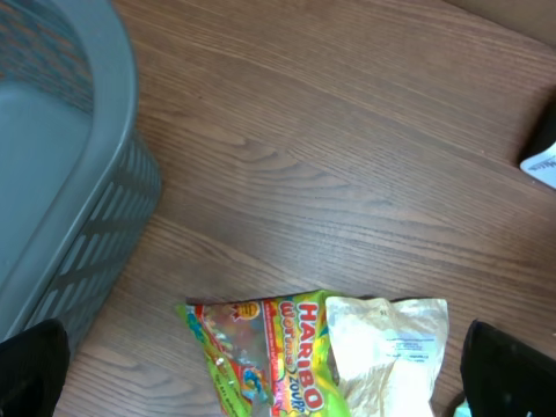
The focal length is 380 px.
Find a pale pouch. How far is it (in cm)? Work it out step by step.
Position in the image: (387, 346)
Edges: (335, 356), (443, 356)
Apparent span = 443 - 335 = 108 px
True span ~ 11.1 cm
Depth = focal length * true span / apparent span = 380 * 11.1 / 108 = 39.1 cm
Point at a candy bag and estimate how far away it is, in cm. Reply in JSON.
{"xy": [260, 346], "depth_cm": 39.4}
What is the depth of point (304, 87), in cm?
44.7
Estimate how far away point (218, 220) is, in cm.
43.5
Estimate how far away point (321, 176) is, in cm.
44.1
